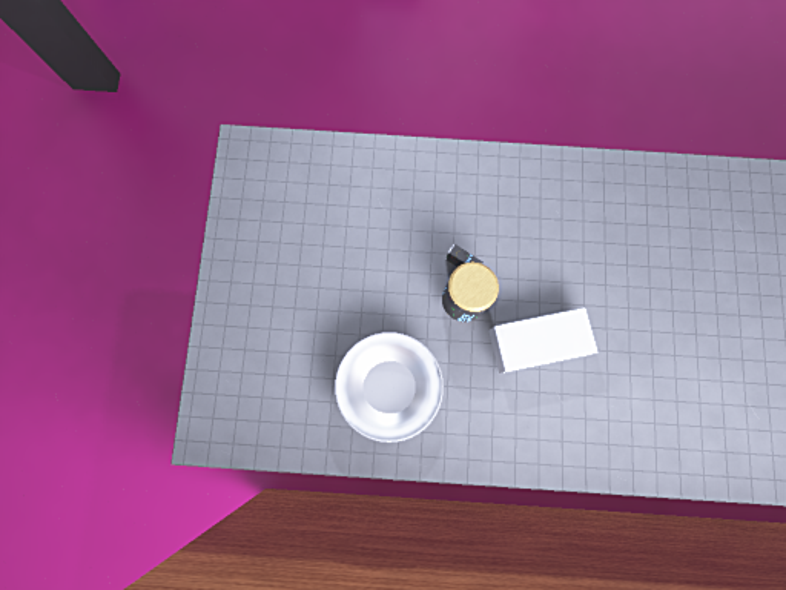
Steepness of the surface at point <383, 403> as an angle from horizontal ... 1°
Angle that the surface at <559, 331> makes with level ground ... 0°
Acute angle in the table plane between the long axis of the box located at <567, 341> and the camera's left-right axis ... 12°
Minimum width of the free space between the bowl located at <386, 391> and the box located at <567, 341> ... 9.8 centimetres
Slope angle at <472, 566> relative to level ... 90°
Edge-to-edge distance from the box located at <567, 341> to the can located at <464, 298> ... 2.8 centimetres
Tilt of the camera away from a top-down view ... 12°
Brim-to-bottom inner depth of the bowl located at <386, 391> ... 5.0 centimetres
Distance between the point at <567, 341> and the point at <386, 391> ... 29.4 centimetres
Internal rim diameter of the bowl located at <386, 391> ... 15.8 centimetres
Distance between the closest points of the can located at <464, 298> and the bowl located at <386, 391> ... 7.1 centimetres
